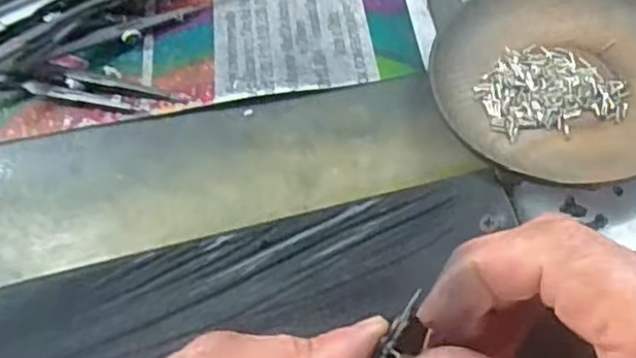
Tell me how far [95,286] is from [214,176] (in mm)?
58

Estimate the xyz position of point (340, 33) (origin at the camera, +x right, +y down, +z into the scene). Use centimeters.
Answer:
(1.1, -6.9, 32.0)

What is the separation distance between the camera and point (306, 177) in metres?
0.280

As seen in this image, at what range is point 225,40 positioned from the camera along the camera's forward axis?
12.86 inches

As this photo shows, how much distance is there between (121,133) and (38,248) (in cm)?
5.4

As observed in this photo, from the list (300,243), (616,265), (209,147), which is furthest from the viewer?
(209,147)

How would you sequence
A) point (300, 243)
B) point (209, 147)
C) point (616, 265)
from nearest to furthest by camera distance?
point (616, 265)
point (300, 243)
point (209, 147)

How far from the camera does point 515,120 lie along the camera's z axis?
27.1 cm

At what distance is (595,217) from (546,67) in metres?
0.074

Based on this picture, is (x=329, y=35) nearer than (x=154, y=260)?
No

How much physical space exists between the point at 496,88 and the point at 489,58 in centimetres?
1.8

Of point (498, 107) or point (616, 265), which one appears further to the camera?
point (498, 107)

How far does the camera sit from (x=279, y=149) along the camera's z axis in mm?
290

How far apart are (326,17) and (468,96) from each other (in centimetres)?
8.8

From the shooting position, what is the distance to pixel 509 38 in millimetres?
296

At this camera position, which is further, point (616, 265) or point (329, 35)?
point (329, 35)

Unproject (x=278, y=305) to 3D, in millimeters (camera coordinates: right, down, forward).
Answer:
(-11, 43, 248)

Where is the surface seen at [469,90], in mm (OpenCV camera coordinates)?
(64, -38, 281)

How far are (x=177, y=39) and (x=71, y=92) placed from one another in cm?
5.0

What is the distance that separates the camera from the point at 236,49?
1.060 feet

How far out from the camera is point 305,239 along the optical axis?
25.7 centimetres

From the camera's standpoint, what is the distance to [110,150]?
305mm

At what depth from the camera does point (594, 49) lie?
288 mm
